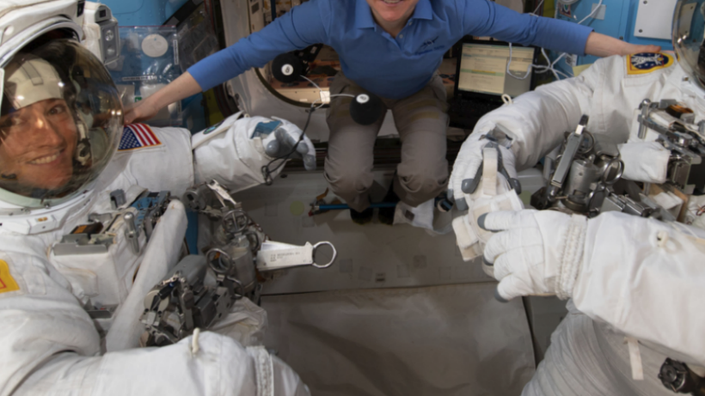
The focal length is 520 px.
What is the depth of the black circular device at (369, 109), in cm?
240.4
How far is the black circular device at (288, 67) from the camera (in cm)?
212.7
